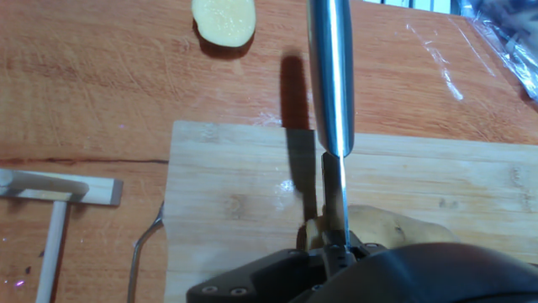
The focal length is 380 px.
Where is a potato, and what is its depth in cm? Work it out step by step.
Location: (224, 17)
Edge pixels: (197, 23), (255, 23)
Size in pixels = 255 - 197 = 58 px
True size ≈ 4.7 cm
Depth = focal length · true size / size in pixels = 380 · 4.7 / 58 = 30.8 cm
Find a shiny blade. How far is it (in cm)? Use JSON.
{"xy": [331, 162], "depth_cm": 18.9}
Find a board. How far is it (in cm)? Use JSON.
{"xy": [244, 198], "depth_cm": 28.8}
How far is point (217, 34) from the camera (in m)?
0.305
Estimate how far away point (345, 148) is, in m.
0.188
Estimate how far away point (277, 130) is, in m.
0.300
